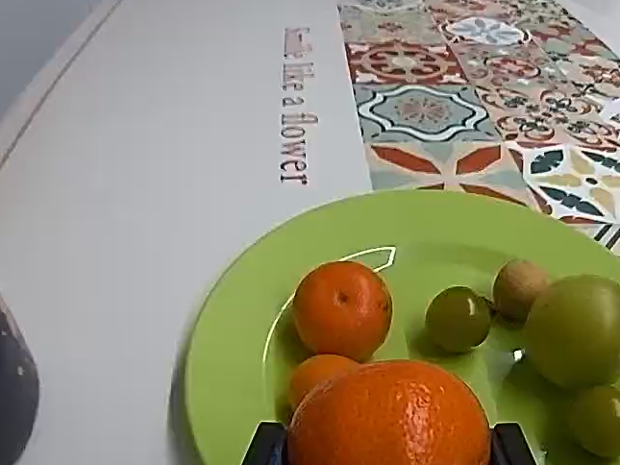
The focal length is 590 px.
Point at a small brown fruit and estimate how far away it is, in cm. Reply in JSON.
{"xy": [519, 283], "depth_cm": 26.1}
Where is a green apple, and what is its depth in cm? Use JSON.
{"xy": [578, 323], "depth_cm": 22.0}
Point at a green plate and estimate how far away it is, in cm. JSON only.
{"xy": [429, 240], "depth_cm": 29.7}
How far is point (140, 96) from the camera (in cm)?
42.6
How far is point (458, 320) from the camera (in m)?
0.245
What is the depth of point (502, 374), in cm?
25.1
